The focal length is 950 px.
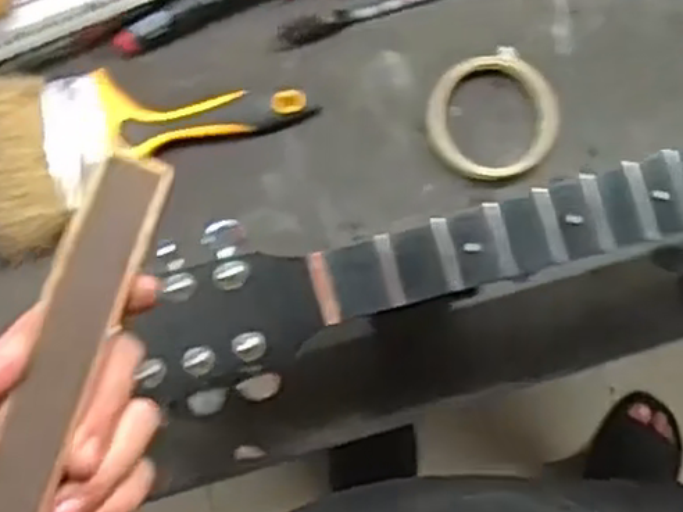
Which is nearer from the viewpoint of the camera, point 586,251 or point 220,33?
point 586,251

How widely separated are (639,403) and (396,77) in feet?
2.93

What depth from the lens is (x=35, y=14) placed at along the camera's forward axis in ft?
2.08

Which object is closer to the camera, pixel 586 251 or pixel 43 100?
pixel 586 251

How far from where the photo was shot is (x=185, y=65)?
0.66 m

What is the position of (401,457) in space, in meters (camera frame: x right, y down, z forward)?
(0.091, 0.293, 1.431)

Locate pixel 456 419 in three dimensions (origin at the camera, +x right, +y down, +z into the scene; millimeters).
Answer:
(171, 239, 1431)

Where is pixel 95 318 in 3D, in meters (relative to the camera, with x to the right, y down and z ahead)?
(-0.103, 0.025, 0.406)

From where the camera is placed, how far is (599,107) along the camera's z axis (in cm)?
67.7

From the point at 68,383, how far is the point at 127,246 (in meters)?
0.06

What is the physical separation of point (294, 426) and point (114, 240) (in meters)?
0.29

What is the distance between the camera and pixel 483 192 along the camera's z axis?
26.47 inches

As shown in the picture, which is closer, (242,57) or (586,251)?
(586,251)

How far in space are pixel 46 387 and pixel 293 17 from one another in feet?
1.18

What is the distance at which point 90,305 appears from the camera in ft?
1.33

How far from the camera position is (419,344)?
66.8 cm

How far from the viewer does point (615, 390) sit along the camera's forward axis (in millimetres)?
1398

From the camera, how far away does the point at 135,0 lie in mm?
648

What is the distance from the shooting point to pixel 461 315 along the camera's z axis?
665mm

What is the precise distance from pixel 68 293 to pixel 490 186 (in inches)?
14.05

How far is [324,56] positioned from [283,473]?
878 mm
